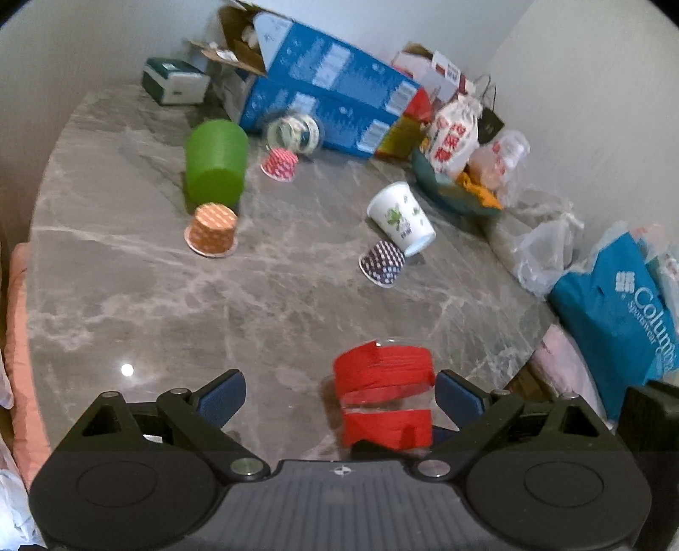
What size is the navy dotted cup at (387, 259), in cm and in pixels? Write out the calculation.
True span ≈ 5.0 cm
Endpoints: (368, 279), (399, 248)
Apparent span = √((399 − 368)² + (279 − 248)²) = 44 px
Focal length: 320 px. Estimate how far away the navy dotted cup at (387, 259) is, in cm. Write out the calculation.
Distance = focal length × true span ÷ apparent span = 320 × 5.0 ÷ 44 = 36.4 cm
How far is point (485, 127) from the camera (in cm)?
84.8
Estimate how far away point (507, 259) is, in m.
0.584
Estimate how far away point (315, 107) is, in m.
0.459
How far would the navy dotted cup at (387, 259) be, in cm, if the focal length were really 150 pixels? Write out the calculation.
Distance = focal length × true span ÷ apparent span = 150 × 5.0 ÷ 44 = 17.0 cm
